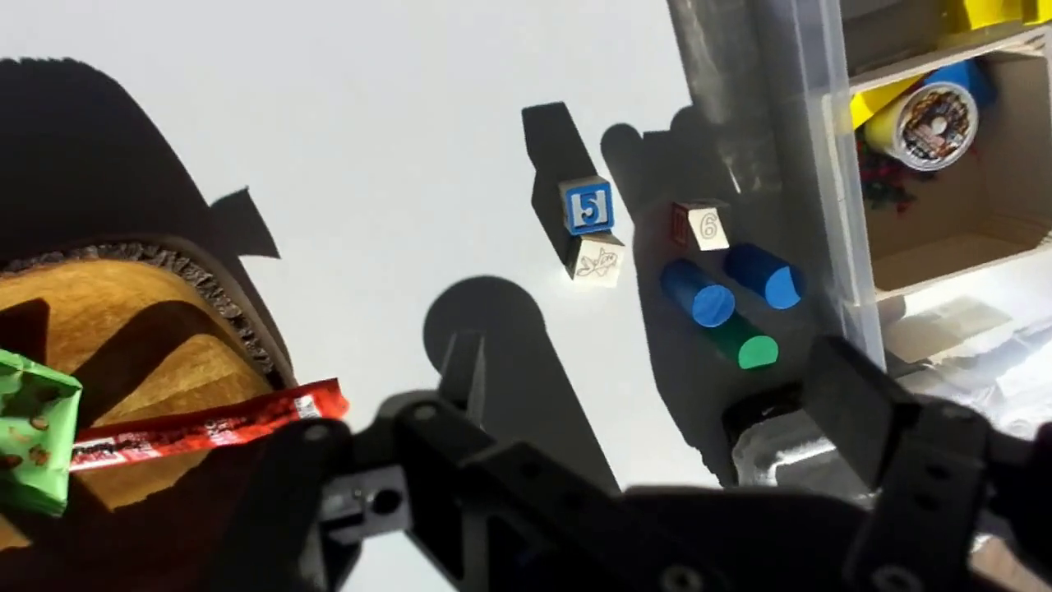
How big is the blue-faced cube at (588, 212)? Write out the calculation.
Actual size ≈ 3.5 cm
Edges: (583, 178), (592, 232)
Size in the image = √((592 - 583)² + (232 - 178)²) = 55 px
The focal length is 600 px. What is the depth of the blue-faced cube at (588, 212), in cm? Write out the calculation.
Distance = focal length × actual size / size in the image = 600 × 3.5 / 55 = 38.2 cm
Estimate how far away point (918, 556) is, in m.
0.073
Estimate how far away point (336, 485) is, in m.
0.099
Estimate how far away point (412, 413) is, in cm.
11.4
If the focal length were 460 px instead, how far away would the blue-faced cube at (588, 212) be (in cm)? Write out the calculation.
Distance = focal length × actual size / size in the image = 460 × 3.5 / 55 = 29.3 cm
